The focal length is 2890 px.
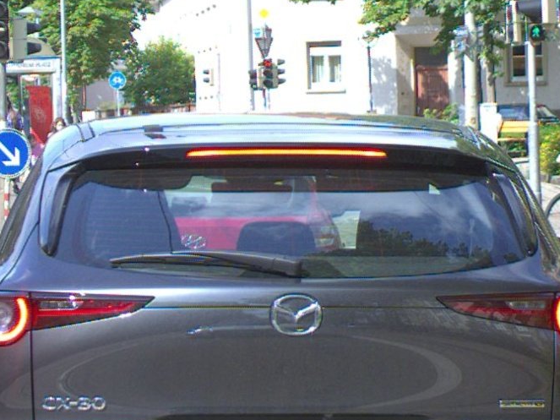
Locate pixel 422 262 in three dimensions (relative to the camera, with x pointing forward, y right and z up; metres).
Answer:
(7.23, 0.36, -0.13)

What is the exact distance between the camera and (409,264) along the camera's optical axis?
7.31 metres

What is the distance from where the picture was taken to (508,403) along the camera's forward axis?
6533 millimetres

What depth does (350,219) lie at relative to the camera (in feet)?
28.7

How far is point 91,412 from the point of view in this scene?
6.51 m

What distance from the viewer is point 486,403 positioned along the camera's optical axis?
653 cm

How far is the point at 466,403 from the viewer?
6519mm

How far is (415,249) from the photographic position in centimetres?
695

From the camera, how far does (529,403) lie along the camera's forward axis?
21.4 ft

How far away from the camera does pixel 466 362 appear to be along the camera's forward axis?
21.4 ft
